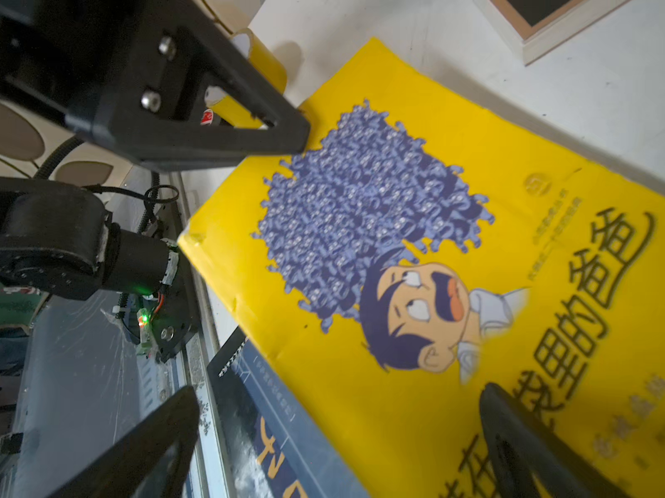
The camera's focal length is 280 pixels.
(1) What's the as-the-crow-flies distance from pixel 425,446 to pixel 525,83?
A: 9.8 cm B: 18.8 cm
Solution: B
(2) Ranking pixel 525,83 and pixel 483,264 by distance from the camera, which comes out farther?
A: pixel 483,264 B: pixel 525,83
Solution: B
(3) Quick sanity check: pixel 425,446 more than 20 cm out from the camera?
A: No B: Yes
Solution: A
